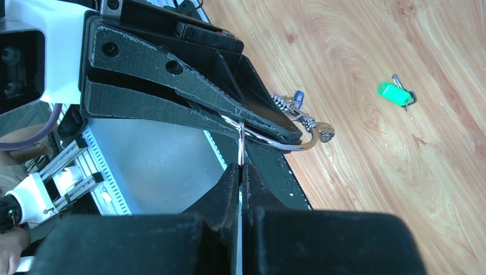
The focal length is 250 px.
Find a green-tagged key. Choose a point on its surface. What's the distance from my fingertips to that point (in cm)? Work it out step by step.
Where the fingertips would meet: at (230, 165), depth ~ 14.9 cm
Green-tagged key: at (390, 91), depth ~ 37.4 cm
Ahead = object depth - fingertip depth = 37.4 - 14.9 = 22.5 cm
Right of the fingertips ~ 23.6 cm
Down from the fingertips ~ -8.6 cm
Total distance = sqrt(ahead**2 + right**2 + down**2) = sqrt(22.5**2 + 23.6**2 + (-8.6)**2) = 33.7 cm
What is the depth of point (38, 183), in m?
0.786
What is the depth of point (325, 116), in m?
0.426
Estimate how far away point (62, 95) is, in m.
0.145
